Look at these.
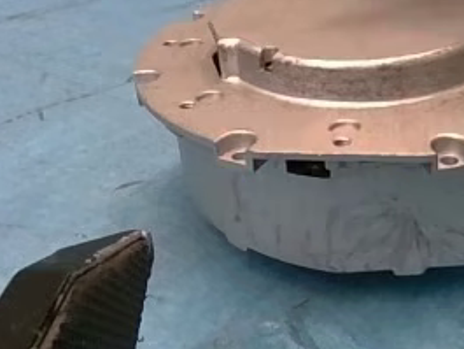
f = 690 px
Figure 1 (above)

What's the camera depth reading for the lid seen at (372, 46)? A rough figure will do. around 5 in
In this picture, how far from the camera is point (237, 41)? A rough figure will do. around 6 in
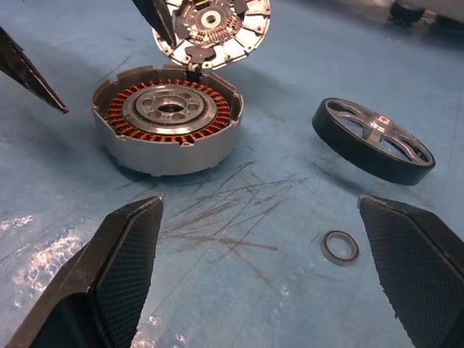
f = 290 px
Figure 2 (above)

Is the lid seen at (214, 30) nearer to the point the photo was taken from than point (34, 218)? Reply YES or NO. NO
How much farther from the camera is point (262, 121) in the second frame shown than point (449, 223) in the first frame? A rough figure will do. 5 in
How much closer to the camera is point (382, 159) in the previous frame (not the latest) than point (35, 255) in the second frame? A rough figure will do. 1 in
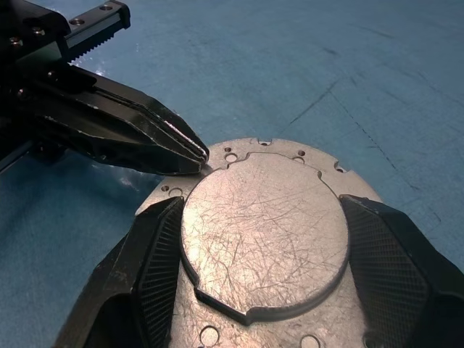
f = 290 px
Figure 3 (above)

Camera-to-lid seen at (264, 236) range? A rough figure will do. around 4 in
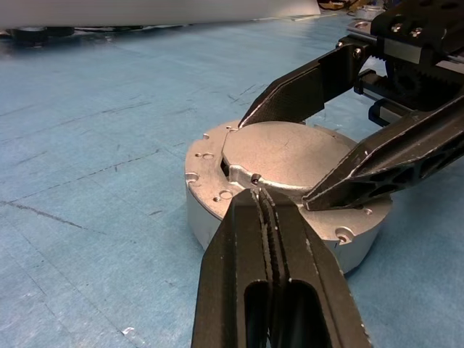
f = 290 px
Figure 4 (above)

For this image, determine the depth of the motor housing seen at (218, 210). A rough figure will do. around 4 in
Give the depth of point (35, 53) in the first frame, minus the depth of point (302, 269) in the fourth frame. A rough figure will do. 8 in
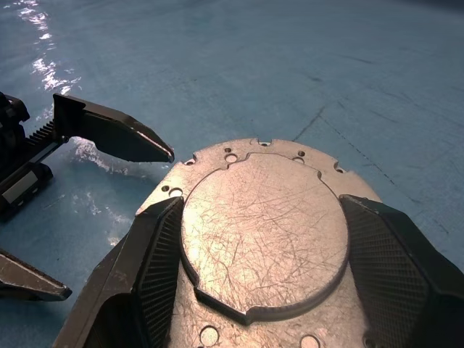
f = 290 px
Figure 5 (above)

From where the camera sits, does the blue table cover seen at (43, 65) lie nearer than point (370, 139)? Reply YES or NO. NO
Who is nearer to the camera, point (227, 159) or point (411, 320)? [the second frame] point (411, 320)
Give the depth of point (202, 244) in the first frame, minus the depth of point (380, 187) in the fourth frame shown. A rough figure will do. 2 in
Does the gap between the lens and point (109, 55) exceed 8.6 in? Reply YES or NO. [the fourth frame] YES
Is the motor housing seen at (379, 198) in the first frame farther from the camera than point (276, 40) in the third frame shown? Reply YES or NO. NO
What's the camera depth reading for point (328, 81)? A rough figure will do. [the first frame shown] around 5 in
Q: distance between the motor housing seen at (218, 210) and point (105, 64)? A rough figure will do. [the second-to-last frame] around 14 in
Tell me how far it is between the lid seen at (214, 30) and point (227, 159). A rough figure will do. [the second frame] around 4 in
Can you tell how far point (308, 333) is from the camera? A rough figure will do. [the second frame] around 5 in
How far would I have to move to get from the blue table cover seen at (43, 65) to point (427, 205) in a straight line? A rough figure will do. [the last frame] around 14 in
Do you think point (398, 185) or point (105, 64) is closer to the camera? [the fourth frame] point (398, 185)
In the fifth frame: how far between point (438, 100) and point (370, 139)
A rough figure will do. around 3 in
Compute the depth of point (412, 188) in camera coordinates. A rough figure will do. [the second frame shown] around 8 in
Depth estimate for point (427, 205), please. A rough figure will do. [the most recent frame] around 6 in
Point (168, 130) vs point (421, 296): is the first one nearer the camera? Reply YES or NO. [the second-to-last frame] NO
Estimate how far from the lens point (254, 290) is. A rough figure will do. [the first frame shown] around 5 in
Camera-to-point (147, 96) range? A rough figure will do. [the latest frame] around 10 in
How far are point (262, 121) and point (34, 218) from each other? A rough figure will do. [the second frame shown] around 7 in
